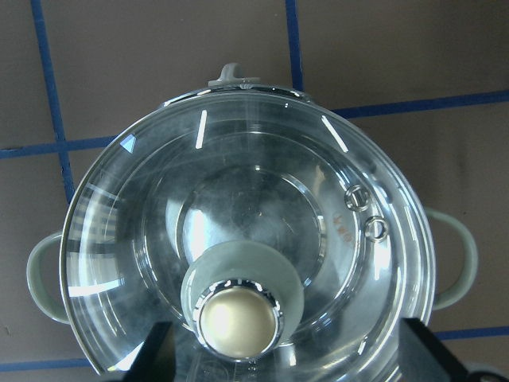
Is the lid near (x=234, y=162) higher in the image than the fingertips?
Yes.

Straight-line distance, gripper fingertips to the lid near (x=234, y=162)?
15.6 centimeters away.

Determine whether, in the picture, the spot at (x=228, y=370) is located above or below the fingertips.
In the picture, the spot at (x=228, y=370) is below the fingertips.

